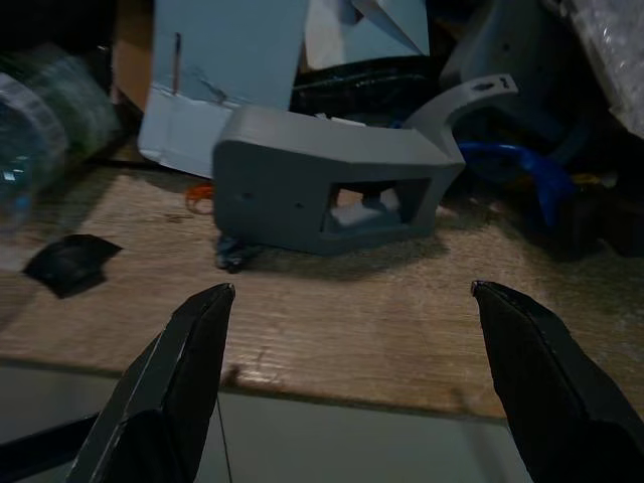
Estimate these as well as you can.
Work out how far the surface at 248,143 is from the camera's viewpoint. In m, please.
approximately 0.15 m
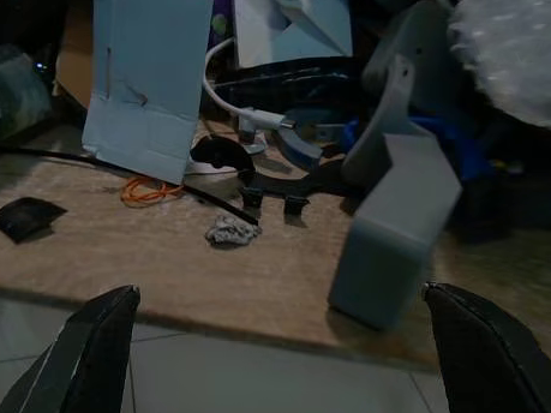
Work out how far the surface at 10,245 is from the camera's viewpoint. In m, please.
approximately 0.18 m
